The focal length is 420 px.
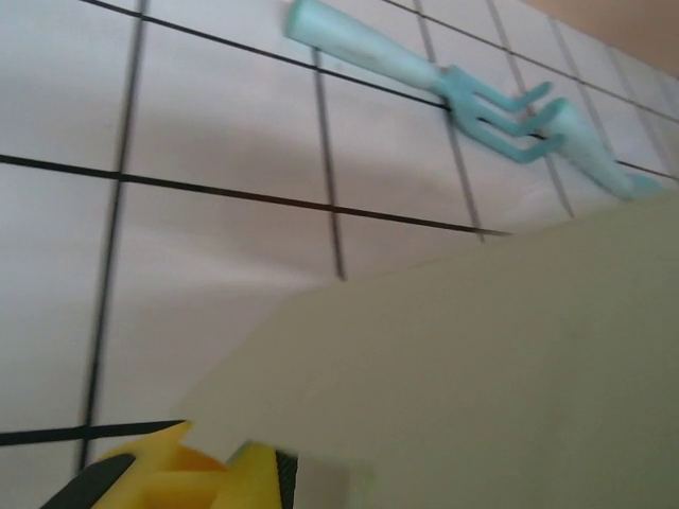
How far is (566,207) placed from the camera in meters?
0.32

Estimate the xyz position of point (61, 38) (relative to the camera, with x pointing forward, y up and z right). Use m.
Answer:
(0.190, 0.100, -0.127)

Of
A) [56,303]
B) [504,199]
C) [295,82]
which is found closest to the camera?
[56,303]

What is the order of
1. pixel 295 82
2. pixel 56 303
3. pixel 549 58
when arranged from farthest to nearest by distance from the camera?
pixel 549 58, pixel 295 82, pixel 56 303

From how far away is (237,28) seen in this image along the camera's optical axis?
0.24 meters

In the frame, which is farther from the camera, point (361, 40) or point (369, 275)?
point (361, 40)

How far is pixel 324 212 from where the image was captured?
21.5 centimetres

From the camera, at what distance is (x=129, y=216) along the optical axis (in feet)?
0.56

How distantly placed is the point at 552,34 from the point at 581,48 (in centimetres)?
4.9

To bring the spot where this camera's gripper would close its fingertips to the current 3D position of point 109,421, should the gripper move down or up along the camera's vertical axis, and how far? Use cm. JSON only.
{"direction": "down", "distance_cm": 2.1}

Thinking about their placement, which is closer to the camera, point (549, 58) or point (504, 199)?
point (504, 199)

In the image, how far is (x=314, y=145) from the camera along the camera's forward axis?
9.09 inches

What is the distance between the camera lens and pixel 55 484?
0.13 metres

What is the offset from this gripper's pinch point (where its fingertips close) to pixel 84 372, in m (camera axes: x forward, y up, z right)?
(0.048, -0.005, -0.088)

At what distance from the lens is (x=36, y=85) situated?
0.578 feet

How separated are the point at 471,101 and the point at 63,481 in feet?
1.04

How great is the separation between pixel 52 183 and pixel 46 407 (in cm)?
8.4

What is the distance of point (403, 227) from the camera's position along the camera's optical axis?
0.769 feet

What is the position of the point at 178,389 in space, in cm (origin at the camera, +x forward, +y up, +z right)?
(15.3, -4.9, -5.8)

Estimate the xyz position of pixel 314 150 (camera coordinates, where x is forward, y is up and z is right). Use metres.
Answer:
(0.229, 0.058, -0.013)

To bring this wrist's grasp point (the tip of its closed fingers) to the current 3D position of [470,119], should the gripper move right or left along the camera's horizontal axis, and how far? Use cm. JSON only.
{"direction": "right", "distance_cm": 9.3}

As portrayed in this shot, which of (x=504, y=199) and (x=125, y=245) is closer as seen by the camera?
(x=125, y=245)

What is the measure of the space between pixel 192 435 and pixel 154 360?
92mm

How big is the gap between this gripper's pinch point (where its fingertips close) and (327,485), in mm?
93

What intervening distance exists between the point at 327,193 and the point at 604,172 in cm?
25.3

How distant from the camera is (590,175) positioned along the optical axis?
1.135 ft

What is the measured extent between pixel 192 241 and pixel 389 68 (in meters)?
0.18
